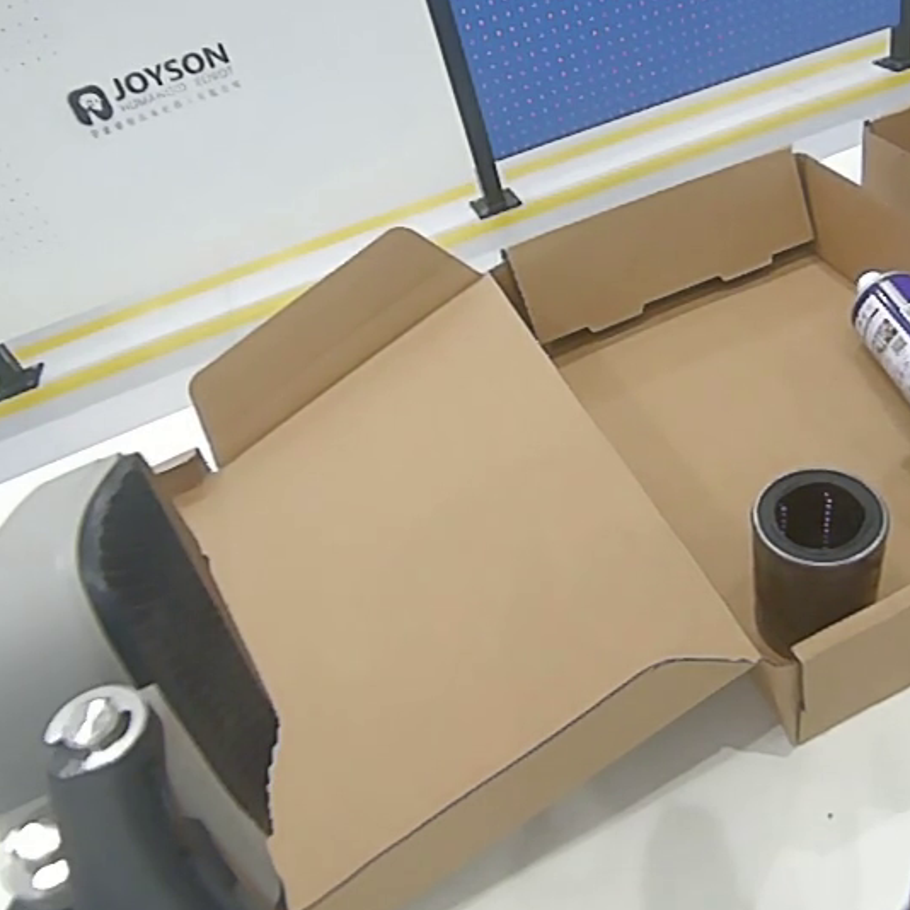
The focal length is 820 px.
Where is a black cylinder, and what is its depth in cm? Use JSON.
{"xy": [818, 522], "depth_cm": 32.5}
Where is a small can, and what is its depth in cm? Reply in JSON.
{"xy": [902, 321], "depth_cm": 42.5}
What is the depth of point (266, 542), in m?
0.432
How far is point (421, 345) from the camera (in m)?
0.478
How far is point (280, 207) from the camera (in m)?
2.335
